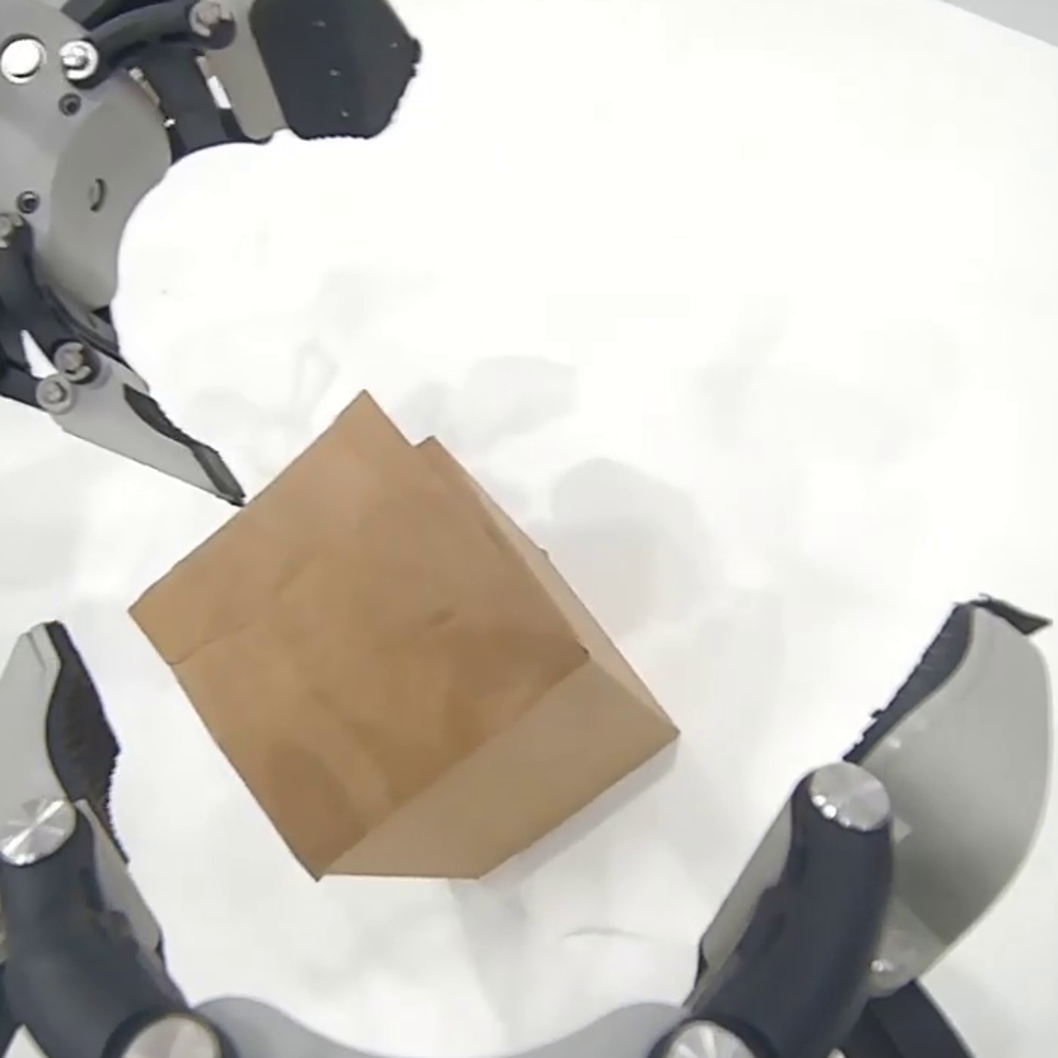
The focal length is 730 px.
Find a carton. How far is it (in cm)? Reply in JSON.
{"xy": [388, 668], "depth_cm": 17.9}
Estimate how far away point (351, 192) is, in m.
0.414
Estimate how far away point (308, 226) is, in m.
0.423
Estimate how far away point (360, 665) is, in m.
0.181
